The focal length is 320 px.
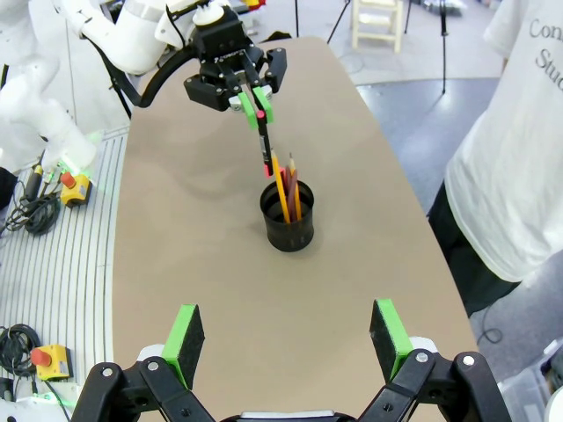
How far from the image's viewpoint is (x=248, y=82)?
0.347m

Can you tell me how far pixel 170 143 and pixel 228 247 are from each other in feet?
1.061

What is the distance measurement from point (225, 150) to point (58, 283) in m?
0.571

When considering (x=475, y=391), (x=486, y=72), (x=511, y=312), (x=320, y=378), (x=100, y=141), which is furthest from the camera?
(x=486, y=72)

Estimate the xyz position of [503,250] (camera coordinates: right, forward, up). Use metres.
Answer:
(0.464, 0.553, -0.064)

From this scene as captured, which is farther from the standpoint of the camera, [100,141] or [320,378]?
[100,141]

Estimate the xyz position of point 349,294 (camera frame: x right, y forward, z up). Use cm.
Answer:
(10.9, 49.6, -12.1)

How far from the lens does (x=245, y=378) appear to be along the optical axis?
44.1cm

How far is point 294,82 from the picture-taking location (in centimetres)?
79.3

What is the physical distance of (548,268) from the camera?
4.461 feet

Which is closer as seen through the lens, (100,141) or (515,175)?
(515,175)

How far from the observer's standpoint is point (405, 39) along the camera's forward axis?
2647 mm

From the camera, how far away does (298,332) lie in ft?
1.552

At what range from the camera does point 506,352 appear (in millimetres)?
1179

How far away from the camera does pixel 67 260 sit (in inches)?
28.64

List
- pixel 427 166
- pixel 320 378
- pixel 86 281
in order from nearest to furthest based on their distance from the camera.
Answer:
pixel 320 378
pixel 86 281
pixel 427 166

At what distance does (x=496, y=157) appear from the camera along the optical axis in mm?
505

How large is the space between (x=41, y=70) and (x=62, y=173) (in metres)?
0.330

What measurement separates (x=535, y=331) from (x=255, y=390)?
5.201 ft

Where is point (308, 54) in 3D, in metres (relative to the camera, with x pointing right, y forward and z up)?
(0.080, 0.869, 0.496)

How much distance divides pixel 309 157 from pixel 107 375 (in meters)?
0.607

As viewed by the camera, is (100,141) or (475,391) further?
(100,141)

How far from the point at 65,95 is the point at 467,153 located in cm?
145.2
